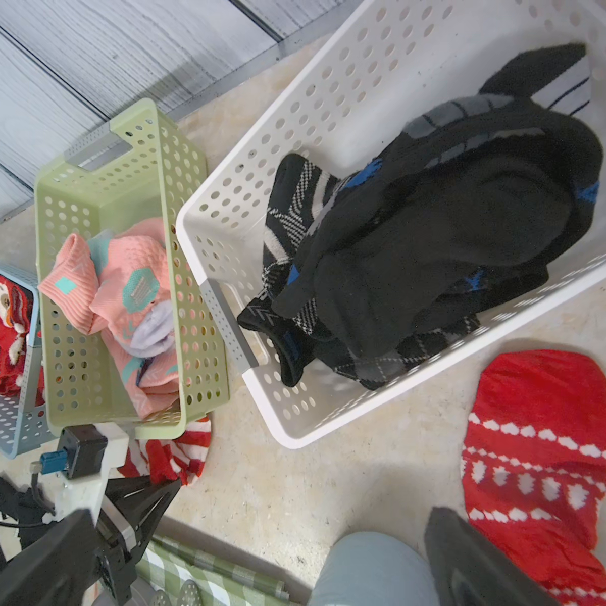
To touch the green basket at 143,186, the robot must shift its gripper 15.6 cm to the left, 4.0 cm up and 39.4 cm forward.
The distance separating the pink sock at 69,285 from the fingertips is 32.5 cm.
The approach depth from the fingertips to the red snowflake sock at 544,421 is about 11.8 cm.
The side of the gripper that the red snowflake sock at 544,421 is on is the right.
